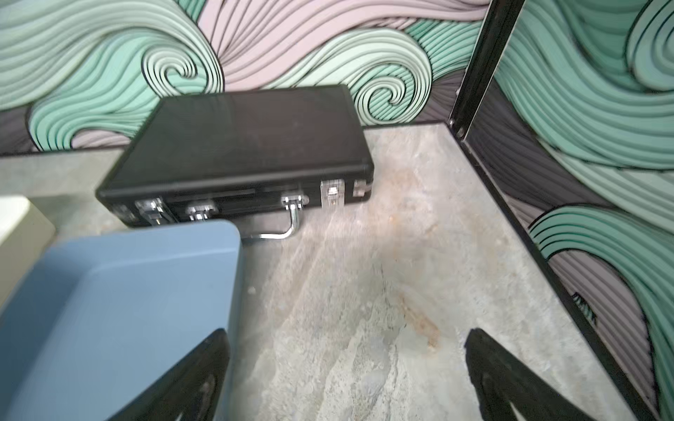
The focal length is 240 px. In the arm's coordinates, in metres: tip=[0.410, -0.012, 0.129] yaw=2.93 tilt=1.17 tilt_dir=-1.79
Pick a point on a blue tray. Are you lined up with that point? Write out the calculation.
Blue tray: pixel (120, 300)
Spot straight below the gripper: (336, 386)
Error right in the picture ≈ -0.217 m
Error up in the picture ≈ 0.062 m
Picture right, in the arm's axes = (cos(yaw), sin(yaw)) = (cos(2.93), sin(2.93)) = (-0.978, 0.210)
Picture up, in the arm's axes = (-sin(yaw), cos(yaw)) = (-0.210, -0.978)
Move = error right * picture right + error up * picture up = -0.217 * (-0.978, 0.210) + 0.062 * (-0.210, -0.978) = (0.199, -0.106) m
Target = tip + move = (0.410, -0.012) + (0.199, -0.106) = (0.609, -0.118) m
Distance to move = sqrt(0.199^2 + (-0.106)^2) = 0.225 m
Lined up (within 0.02 m)? 0.225 >= 0.02, so no
